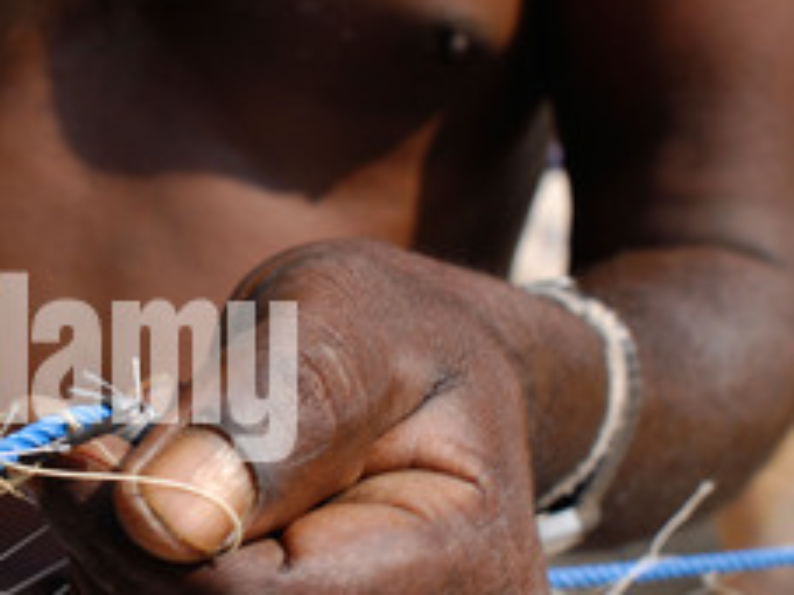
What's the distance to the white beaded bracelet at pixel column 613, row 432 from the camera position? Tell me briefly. The camera is 0.419 m from the white beaded bracelet at pixel column 613, row 432.
